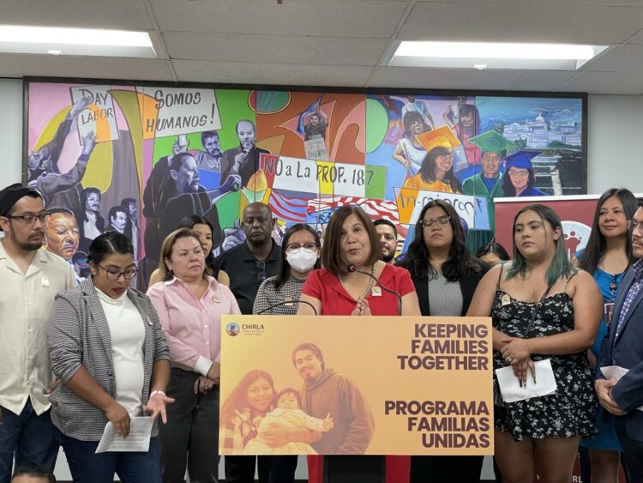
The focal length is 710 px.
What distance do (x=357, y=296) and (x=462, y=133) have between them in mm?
3737

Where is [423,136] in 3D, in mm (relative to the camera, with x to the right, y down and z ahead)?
(883, -909, 6191)

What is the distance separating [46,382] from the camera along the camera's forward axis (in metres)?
3.17

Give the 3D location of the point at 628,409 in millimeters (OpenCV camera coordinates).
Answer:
(1170, 640, 2713)

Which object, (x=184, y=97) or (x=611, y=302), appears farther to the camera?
(x=184, y=97)

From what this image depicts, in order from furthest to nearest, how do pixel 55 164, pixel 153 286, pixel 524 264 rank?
pixel 55 164
pixel 153 286
pixel 524 264

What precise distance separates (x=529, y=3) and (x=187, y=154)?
299 cm

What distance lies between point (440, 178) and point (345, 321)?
4102mm

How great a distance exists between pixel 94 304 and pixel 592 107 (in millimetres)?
5075

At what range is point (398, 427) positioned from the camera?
2250 mm

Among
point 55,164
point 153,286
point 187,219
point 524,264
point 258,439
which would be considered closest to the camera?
point 258,439

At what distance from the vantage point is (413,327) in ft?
7.52

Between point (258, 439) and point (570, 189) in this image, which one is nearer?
point (258, 439)

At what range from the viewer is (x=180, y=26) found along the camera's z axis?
15.6ft

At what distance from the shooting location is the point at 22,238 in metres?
3.12

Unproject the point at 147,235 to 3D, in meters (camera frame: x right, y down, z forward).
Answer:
(-1.44, -0.05, 5.92)

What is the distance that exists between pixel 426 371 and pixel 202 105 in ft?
14.1

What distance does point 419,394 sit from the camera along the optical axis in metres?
2.27

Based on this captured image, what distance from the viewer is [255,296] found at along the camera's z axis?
14.1 feet

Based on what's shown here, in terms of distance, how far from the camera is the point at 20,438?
3135 millimetres

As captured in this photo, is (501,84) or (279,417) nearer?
(279,417)

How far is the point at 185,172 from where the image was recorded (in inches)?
235

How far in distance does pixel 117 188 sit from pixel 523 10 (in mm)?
3445
